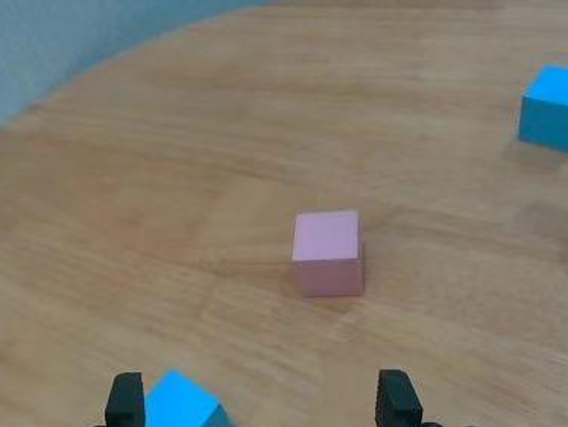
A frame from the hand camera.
1. What's the grasp width for the pink cube?
a. 32 millimetres
b. 67 millimetres
c. 47 millimetres
a
2. What's the straight distance from the pink cube at 328,254 over to the block at 558,110?
a. 77 millimetres
b. 277 millimetres
c. 146 millimetres
c
